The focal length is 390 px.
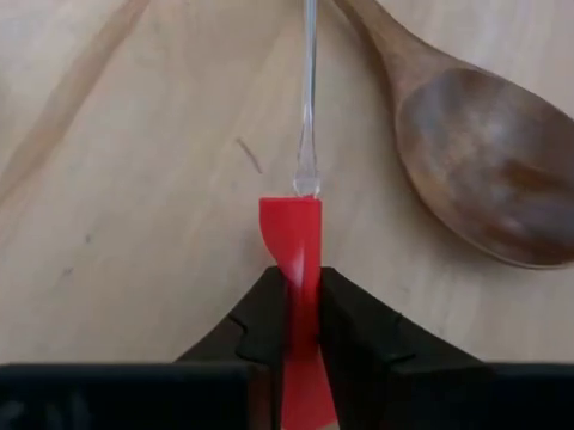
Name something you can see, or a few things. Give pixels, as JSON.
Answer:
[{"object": "clear handle", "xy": [307, 84]}]

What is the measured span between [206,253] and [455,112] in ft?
0.282

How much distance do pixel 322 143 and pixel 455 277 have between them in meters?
0.058

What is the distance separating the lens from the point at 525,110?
0.119 meters

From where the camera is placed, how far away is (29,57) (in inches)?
4.58

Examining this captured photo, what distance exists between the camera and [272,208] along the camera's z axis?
3.67 inches

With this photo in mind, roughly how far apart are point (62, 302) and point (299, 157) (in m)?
0.080

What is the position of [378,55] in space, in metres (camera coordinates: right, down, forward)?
(0.032, -0.056, 0.137)

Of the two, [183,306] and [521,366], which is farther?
[183,306]

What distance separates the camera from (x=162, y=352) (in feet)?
0.335

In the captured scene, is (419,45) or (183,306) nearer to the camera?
(183,306)

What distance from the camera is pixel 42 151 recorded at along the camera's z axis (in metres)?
0.110

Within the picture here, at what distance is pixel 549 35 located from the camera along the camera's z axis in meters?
0.153

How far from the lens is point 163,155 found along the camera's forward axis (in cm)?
11.6

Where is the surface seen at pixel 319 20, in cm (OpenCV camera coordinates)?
(1.1, -6.8, 13.7)

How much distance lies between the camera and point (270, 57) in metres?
0.130

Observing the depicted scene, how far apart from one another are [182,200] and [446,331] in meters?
0.087

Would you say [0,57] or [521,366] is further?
[0,57]
